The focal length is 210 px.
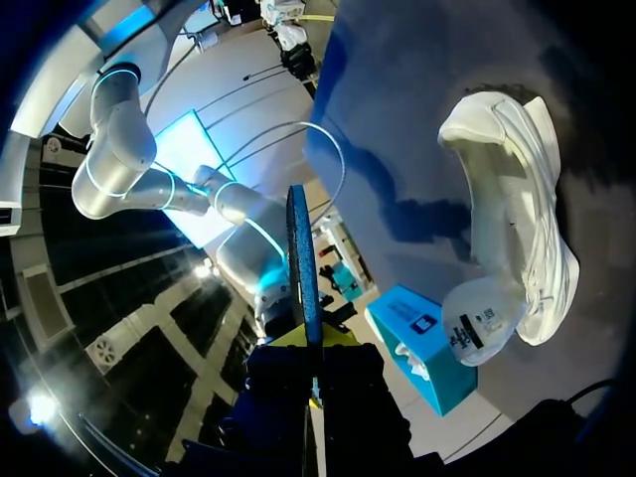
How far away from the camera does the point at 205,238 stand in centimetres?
171.0

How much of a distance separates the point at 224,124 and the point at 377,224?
6.661 feet

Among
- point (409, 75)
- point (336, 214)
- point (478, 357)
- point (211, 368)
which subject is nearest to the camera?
point (478, 357)

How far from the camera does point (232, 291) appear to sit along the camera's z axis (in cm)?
637.9

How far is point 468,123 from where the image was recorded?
8.5cm

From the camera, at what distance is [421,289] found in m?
0.528

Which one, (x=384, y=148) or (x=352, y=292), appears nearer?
(x=384, y=148)

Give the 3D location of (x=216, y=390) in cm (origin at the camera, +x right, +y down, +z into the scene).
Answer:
(-228.0, 334.1, 352.3)

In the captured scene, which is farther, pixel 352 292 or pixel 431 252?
pixel 352 292

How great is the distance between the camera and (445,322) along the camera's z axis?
0.463 feet

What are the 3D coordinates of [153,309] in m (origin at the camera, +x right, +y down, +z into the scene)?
(-3.424, 1.392, 3.283)

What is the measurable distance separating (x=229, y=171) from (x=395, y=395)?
8.448ft

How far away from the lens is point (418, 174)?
12.43 inches

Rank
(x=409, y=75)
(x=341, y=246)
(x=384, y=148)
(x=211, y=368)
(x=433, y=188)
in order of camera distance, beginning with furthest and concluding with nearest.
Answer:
1. (x=211, y=368)
2. (x=341, y=246)
3. (x=384, y=148)
4. (x=433, y=188)
5. (x=409, y=75)

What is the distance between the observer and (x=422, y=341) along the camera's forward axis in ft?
1.270

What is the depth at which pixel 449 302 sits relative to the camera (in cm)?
14.5

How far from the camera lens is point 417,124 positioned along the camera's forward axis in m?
0.246

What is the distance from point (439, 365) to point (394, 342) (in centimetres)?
39.4

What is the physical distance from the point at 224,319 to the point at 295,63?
20.212ft

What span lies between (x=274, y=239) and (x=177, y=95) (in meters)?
2.460

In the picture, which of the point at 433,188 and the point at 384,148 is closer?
the point at 433,188

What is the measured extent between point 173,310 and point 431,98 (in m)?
5.329

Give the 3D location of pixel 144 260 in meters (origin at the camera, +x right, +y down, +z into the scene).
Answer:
(-4.007, 0.406, 3.690)
